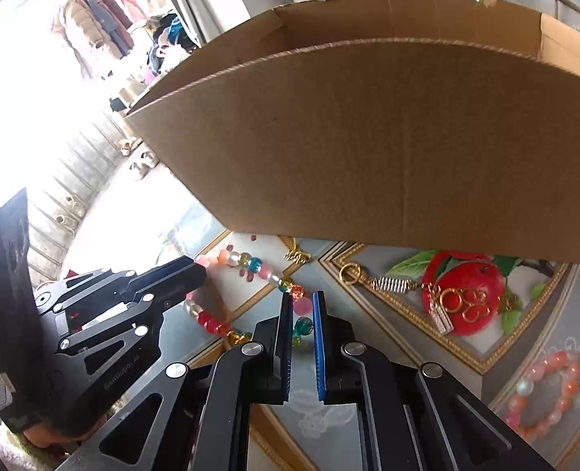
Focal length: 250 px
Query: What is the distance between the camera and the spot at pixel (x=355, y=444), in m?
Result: Relative to the camera, the spot at pixel (x=355, y=444) sits at a depth of 0.100 m.
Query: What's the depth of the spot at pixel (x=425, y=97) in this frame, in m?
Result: The camera is separated from the spot at pixel (x=425, y=97) by 0.059 m.
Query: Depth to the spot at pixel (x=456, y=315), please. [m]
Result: The image puts the spot at pixel (x=456, y=315) at a depth of 0.111 m.
